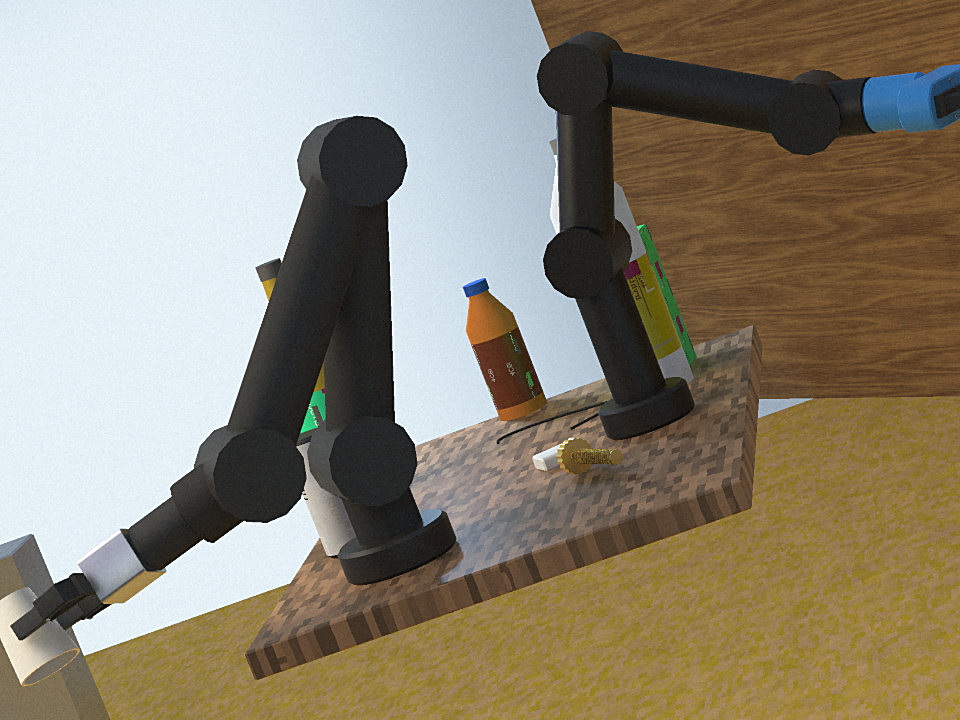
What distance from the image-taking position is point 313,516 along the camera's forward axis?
3.143 metres

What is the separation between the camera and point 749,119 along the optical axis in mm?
3119

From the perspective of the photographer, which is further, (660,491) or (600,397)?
(600,397)

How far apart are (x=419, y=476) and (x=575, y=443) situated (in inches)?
15.40

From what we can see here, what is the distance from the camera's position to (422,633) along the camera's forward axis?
6.977 metres

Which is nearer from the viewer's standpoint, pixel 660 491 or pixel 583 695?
pixel 660 491

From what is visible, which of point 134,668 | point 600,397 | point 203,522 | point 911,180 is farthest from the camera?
point 134,668

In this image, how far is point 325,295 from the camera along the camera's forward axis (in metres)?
2.883

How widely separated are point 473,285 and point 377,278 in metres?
0.625

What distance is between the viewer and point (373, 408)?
2945 mm

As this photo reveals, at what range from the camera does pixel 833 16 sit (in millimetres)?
7082

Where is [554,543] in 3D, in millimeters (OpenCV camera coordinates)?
(71, 175, 2816)

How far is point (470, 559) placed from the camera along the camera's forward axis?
288.9 centimetres

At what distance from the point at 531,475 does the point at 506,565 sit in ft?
1.231

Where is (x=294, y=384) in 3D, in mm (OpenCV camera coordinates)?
(-178, 24, 2849)

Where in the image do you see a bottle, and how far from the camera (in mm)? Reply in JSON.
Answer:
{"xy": [501, 354], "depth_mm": 3559}

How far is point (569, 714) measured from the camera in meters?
5.826

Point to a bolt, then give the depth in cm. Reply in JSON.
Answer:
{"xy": [583, 456], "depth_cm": 306.2}

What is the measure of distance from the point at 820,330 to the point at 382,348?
4889 mm
